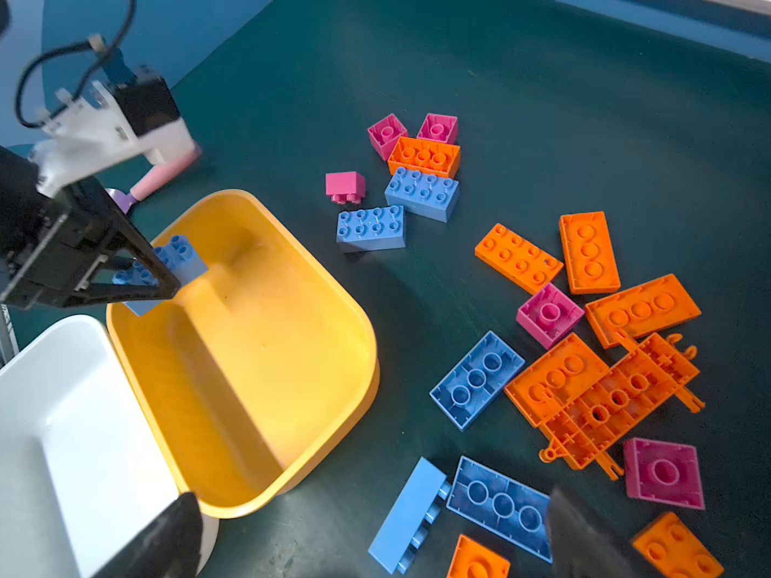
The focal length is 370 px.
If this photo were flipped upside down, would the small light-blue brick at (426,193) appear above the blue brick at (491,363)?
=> no
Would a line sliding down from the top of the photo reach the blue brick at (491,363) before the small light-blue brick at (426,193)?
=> no
